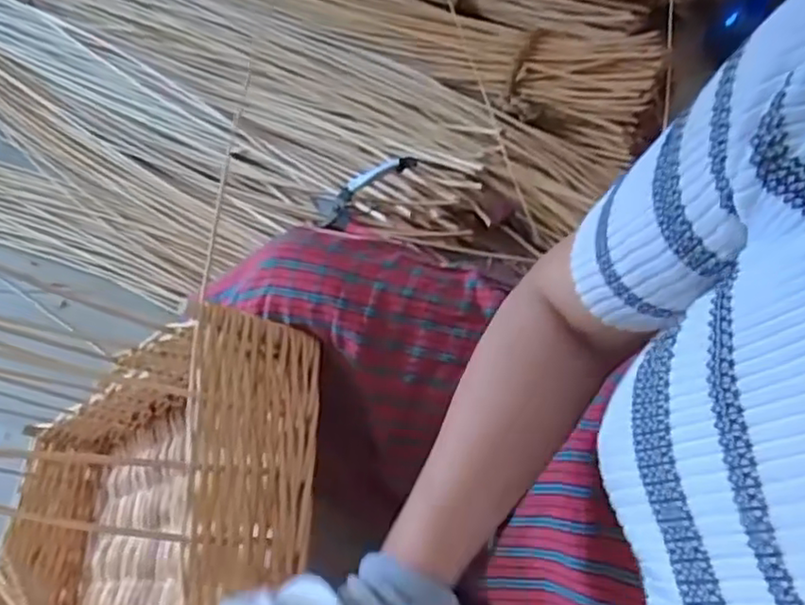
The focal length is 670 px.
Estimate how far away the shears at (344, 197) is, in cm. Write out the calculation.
Edges: (318, 214), (418, 162)
Real size parallel to the image plane ≈ 18.0 cm
Size in the image = √((418 − 318)² + (214 − 162)²) = 113 px
Distance from the camera = focal length × real size ÷ size in the image = 670 × 18.0 ÷ 113 = 106.7 cm
